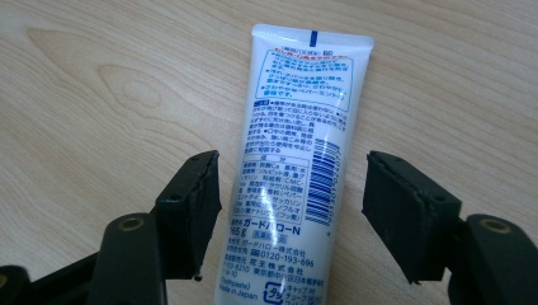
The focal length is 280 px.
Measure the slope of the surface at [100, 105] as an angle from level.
0 degrees
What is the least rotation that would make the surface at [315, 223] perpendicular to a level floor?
62 degrees
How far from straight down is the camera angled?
15 degrees
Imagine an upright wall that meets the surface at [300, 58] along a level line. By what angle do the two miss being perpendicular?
28 degrees
